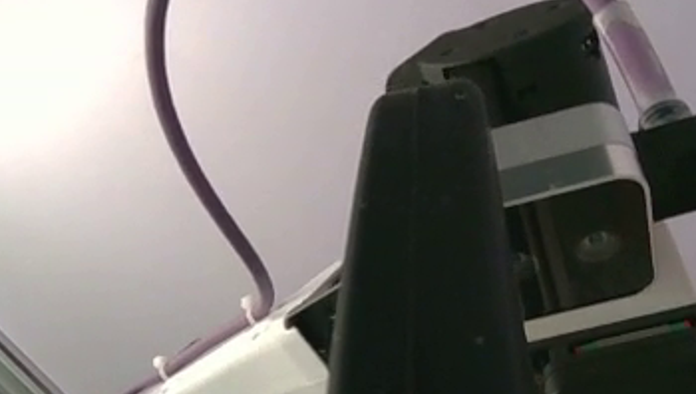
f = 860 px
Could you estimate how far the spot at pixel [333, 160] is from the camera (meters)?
0.798
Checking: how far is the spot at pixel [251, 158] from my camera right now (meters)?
0.812
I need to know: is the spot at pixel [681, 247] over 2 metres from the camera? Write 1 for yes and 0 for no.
0
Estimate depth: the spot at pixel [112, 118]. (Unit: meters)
0.831
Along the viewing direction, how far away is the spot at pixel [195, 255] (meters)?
0.840
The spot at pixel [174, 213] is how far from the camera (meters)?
0.837
